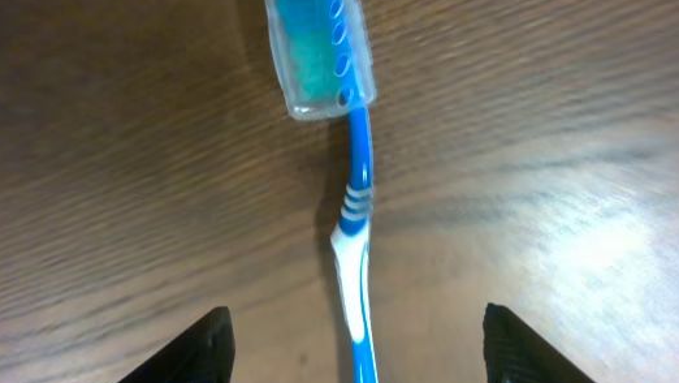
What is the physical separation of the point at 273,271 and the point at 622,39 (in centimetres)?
12.8

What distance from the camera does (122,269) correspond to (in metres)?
0.14

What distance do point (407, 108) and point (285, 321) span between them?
0.08m

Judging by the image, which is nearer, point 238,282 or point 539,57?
point 539,57

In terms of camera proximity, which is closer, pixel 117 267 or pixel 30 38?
pixel 30 38

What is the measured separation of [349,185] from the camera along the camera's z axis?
13.1 cm

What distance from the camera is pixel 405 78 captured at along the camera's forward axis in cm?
12.3

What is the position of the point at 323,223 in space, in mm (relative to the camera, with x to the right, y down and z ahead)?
(-5, 10, 138)

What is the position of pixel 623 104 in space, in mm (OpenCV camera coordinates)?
(86, -26, 124)

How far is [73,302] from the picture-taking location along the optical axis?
0.15 metres

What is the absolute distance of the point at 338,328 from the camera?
0.15 metres

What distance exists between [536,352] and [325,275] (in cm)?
8.2

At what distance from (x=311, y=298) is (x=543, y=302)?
0.08 meters

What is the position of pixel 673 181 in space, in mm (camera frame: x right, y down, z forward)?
(107, -3, 132)

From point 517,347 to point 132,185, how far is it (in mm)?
117

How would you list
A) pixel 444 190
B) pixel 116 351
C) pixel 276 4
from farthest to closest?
1. pixel 116 351
2. pixel 444 190
3. pixel 276 4

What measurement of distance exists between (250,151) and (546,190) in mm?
95

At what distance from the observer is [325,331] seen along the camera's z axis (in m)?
0.15

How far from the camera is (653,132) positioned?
4.98 inches

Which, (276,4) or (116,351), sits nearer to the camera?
(276,4)

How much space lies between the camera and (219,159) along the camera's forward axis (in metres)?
0.13

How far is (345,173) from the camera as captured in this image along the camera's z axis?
0.434 ft

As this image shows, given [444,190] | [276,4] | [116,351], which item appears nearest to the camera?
[276,4]
